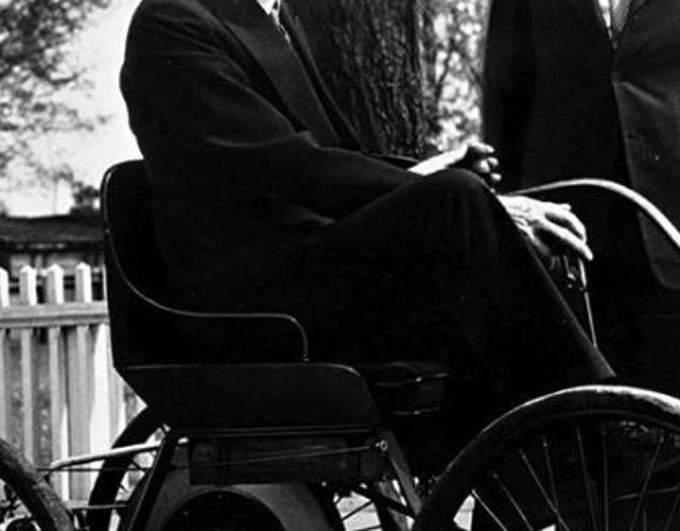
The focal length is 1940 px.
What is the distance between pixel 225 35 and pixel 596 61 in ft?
3.39

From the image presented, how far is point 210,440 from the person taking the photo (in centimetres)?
353

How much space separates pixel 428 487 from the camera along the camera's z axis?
3.53 m

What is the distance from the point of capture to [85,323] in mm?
8300

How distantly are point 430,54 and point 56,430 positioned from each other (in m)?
2.30

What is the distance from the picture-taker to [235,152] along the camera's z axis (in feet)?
11.0

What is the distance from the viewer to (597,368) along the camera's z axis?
310 centimetres

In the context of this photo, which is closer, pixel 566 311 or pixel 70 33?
pixel 566 311

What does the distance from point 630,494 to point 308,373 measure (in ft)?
1.99

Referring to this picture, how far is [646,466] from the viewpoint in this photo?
298 centimetres

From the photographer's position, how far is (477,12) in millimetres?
19588

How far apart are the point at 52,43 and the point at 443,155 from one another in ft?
83.8

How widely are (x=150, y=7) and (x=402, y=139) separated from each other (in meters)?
3.74

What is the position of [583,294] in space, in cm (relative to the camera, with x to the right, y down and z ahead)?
(44, 5, 353)

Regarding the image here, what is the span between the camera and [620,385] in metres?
3.13

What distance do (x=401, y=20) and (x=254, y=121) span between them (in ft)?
12.6

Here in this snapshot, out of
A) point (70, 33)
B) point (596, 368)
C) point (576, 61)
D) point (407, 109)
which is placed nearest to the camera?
point (596, 368)

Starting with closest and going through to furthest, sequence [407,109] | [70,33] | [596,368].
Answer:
1. [596,368]
2. [407,109]
3. [70,33]

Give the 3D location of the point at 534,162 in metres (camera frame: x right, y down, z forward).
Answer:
(0.43, -0.23, 4.25)

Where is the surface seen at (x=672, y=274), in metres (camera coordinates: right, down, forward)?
(0.67, 0.02, 3.88)

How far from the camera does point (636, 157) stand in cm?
405

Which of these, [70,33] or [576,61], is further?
[70,33]
